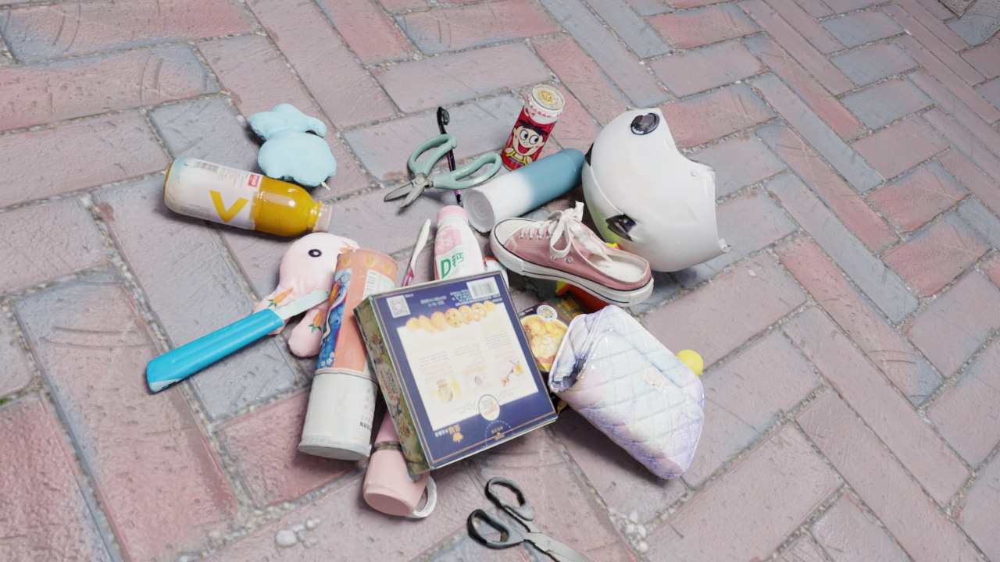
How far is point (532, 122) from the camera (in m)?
1.028
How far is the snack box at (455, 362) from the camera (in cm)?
75.4
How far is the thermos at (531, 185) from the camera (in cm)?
103.9
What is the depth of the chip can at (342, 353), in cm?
75.6
